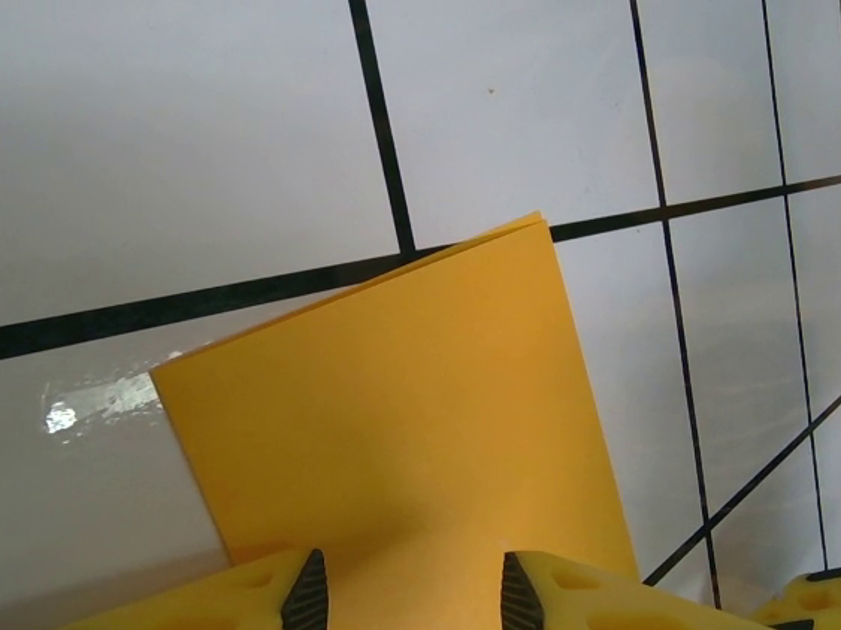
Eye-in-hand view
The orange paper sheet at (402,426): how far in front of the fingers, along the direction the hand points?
2.5 centimeters
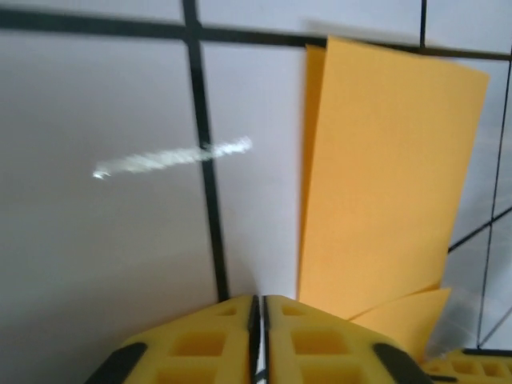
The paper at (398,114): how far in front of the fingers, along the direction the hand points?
5.1 centimeters
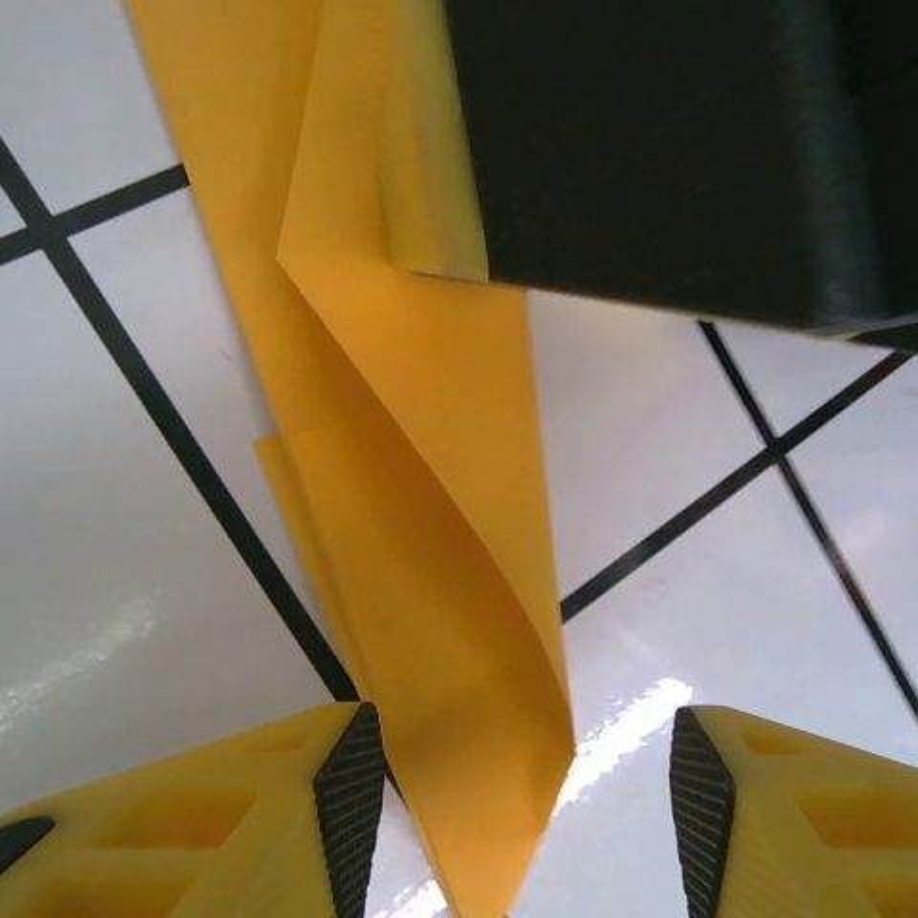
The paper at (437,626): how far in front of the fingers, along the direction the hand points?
3.8 centimeters
